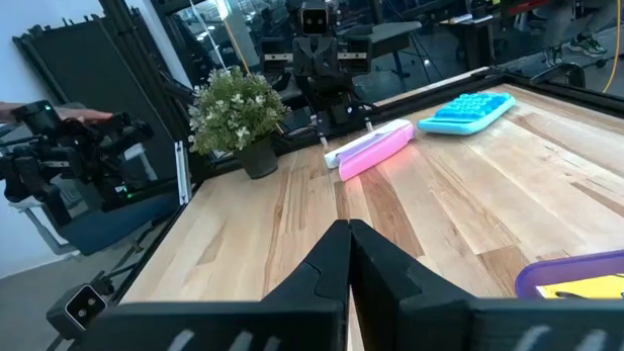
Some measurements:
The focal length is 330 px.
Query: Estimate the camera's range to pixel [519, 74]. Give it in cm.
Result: 65.2
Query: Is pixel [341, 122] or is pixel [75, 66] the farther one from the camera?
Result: pixel [75, 66]
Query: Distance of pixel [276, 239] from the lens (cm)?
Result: 45.1
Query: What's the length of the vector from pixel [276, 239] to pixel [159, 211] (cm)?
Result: 157.2
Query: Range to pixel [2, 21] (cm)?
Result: 254.3
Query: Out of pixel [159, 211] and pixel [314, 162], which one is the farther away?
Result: pixel [159, 211]
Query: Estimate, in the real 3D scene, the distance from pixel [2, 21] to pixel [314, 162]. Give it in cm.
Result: 323.9
